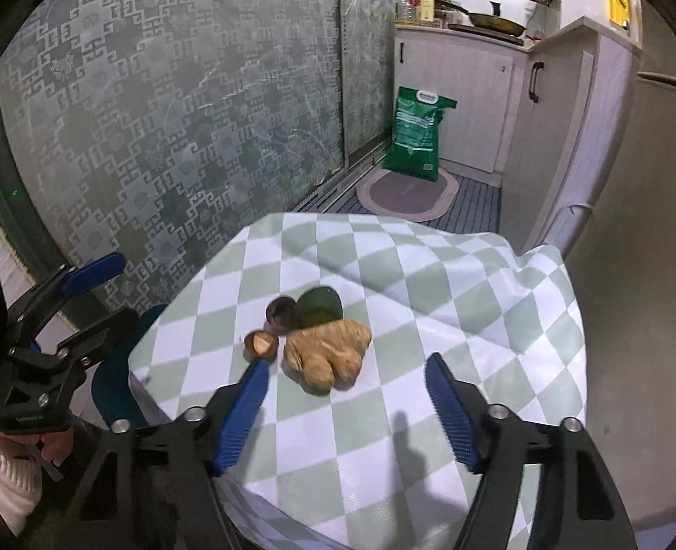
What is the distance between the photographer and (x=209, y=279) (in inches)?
7.54

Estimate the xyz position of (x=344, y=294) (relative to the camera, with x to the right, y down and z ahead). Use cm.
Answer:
(0.4, 1.3, 18.8)

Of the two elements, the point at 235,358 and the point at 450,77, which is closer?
the point at 235,358

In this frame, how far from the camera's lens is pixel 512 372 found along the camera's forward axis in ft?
0.438

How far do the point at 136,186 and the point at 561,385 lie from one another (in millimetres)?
578

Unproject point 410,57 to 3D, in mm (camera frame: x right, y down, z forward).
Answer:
(309, -971, 923)

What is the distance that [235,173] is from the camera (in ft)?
1.854

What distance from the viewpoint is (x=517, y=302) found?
0.511ft

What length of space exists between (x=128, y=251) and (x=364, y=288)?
0.441 m

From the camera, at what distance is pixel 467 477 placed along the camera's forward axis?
3.86 inches

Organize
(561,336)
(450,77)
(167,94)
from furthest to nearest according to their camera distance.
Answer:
(450,77), (167,94), (561,336)

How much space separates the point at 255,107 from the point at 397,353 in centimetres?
60.8

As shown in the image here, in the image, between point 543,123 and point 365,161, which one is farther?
point 365,161

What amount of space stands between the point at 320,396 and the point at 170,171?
1.572ft

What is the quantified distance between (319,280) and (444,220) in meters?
0.892

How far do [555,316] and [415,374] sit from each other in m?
0.112

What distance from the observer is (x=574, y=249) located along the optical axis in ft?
1.057

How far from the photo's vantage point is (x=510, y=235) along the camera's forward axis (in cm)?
62.6

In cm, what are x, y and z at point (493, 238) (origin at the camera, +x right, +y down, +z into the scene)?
(14.6, -3.6, 23.1)

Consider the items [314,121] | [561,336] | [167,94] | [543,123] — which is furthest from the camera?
[314,121]

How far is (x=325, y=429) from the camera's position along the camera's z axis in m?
0.123

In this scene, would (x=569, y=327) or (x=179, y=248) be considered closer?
(x=569, y=327)

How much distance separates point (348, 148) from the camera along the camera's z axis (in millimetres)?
1019
